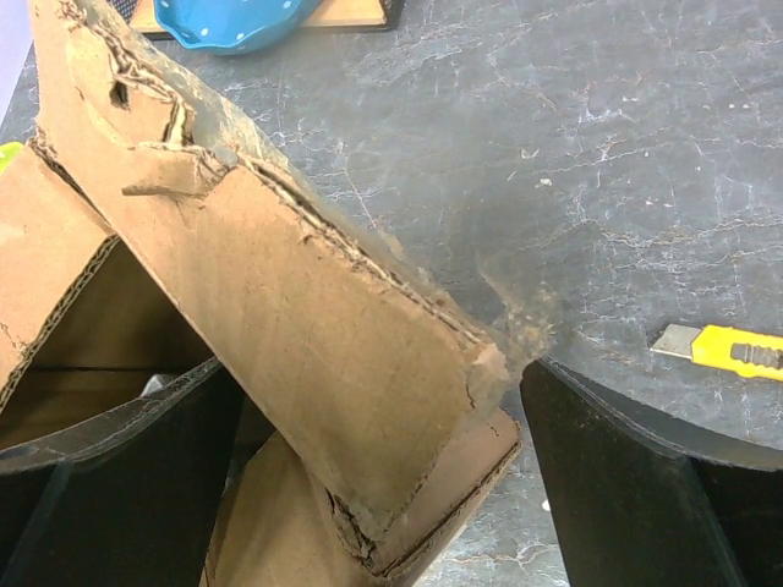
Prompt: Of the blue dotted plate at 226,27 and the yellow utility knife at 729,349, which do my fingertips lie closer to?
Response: yellow utility knife

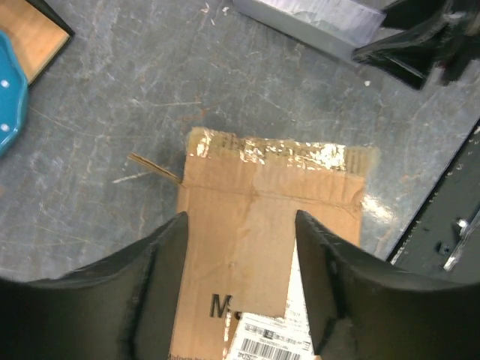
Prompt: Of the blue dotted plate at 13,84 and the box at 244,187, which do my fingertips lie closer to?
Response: box

